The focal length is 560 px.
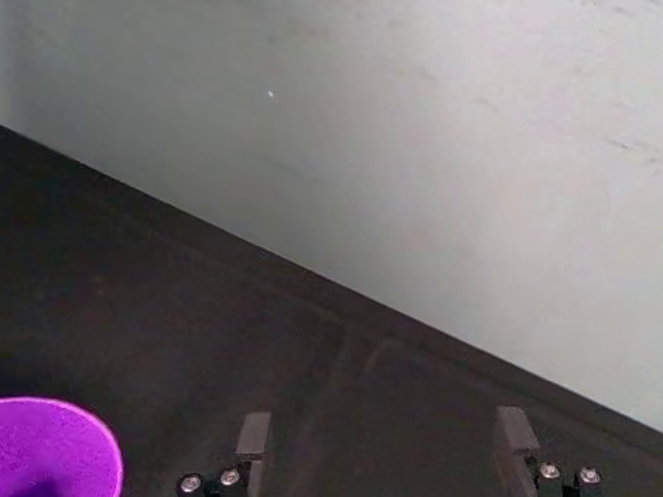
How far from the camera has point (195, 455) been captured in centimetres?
30.0

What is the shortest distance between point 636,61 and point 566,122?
93 millimetres

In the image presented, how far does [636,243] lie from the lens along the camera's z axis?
0.645 metres

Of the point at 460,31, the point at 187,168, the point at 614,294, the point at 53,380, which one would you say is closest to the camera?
the point at 53,380

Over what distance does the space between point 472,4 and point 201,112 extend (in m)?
0.396

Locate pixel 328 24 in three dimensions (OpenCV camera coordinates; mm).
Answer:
(-3, -278, 677)

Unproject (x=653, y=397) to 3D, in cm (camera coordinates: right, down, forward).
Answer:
(41.7, 19.3, 71.3)

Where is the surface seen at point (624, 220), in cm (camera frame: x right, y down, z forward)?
(34.4, -3.2, 64.1)

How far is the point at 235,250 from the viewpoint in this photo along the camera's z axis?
1.488 feet

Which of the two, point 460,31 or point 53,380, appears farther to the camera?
point 460,31

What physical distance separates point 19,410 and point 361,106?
58.4 centimetres

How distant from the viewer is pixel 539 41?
1.971ft

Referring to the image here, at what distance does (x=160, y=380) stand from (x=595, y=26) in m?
0.553

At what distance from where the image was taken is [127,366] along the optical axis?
337 mm

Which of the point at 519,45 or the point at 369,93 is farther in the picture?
the point at 369,93

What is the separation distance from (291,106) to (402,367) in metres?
0.452

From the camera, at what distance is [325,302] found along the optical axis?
429 mm

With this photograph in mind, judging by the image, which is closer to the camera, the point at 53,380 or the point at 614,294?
the point at 53,380

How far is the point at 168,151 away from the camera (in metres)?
0.836

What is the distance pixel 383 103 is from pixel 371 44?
0.241 ft

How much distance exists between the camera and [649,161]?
60.7cm

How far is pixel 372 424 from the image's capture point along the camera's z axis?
0.338 metres

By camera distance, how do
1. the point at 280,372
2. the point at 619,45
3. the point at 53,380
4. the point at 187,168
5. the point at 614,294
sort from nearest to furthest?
the point at 53,380 < the point at 280,372 < the point at 619,45 < the point at 614,294 < the point at 187,168
